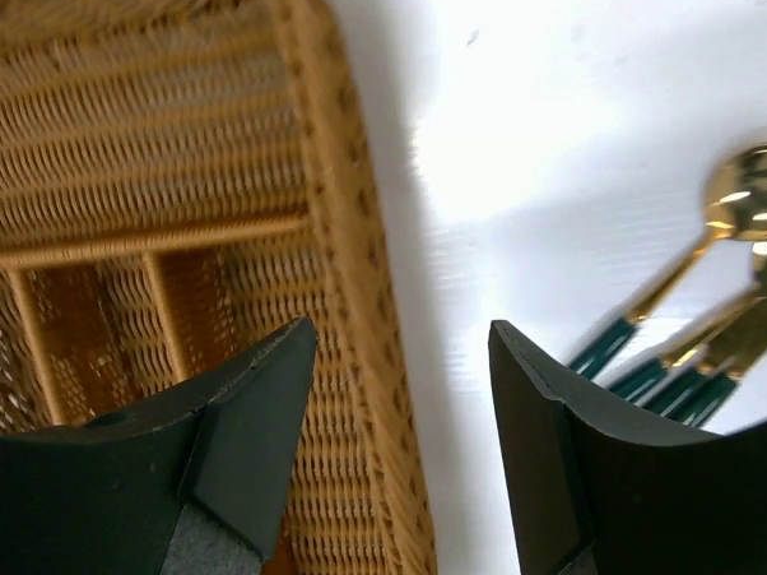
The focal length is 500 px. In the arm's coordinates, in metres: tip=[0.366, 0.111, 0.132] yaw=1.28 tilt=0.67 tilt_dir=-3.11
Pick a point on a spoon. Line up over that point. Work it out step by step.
Spoon: pixel (759, 195)
Going straight down, the gripper lands at: (462, 251)
Offset right in the image ≈ 0.131 m
Offset up in the image ≈ 0.033 m
Image right, in the arm's axes = (cos(yaw), sin(yaw)) = (cos(1.28), sin(1.28)) = (0.287, 0.958)
Image up, in the arm's axes = (-sin(yaw), cos(yaw)) = (-0.958, 0.287)
Move = offset right × image right + offset up × image up = 0.131 × (0.287, 0.958) + 0.033 × (-0.958, 0.287) = (0.006, 0.135) m
New position = tip + move = (0.366, 0.111) + (0.006, 0.135) = (0.372, 0.246) m
Length of the move = √(0.006² + 0.135²) = 0.135 m
Lined up before moving (within 0.02 m)? 0.135 ≥ 0.02, so no
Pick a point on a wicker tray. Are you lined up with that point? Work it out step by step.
Wicker tray: pixel (187, 195)
Going straight down, the gripper lands at: (462, 251)
Offset right in the image ≈ -0.152 m
Offset up in the image ≈ 0.026 m
Image right, in the arm's axes = (cos(yaw), sin(yaw)) = (cos(1.28), sin(1.28)) = (0.287, 0.958)
Image up, in the arm's axes = (-sin(yaw), cos(yaw)) = (-0.958, 0.287)
Move = offset right × image right + offset up × image up = -0.152 × (0.287, 0.958) + 0.026 × (-0.958, 0.287) = (-0.069, -0.138) m
New position = tip + move = (0.366, 0.111) + (-0.069, -0.138) = (0.297, -0.027) m
Length of the move = √((-0.069)² + (-0.138)²) = 0.154 m
Lined up (within 0.02 m)? 0.154 ≥ 0.02, so no
